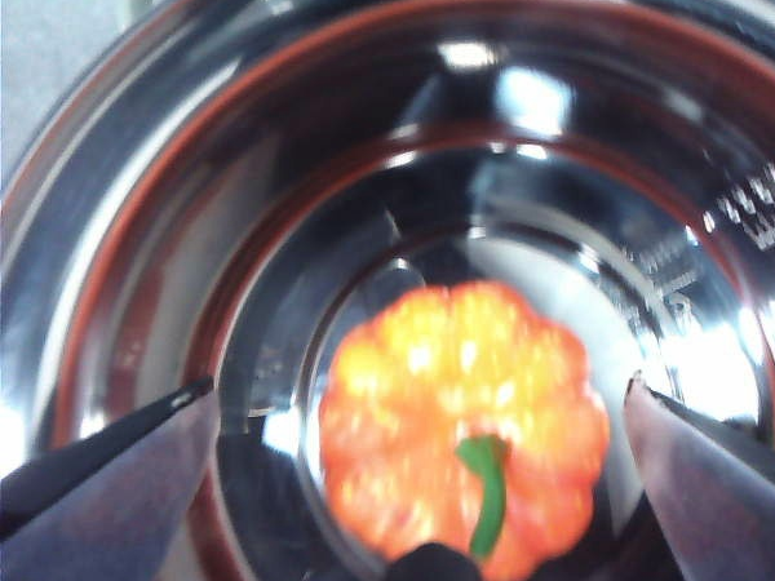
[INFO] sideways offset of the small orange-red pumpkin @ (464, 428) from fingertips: 1.0 centimetres right
